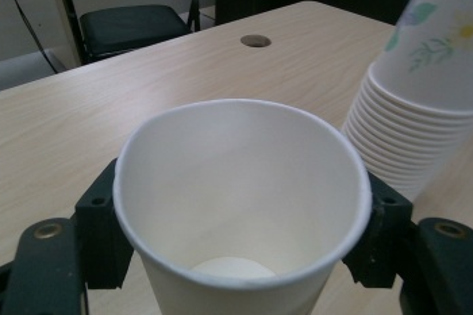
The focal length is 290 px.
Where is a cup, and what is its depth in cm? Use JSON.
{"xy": [242, 187], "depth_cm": 10.8}
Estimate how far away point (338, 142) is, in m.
0.08
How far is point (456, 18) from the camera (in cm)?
14.5
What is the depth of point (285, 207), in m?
0.10
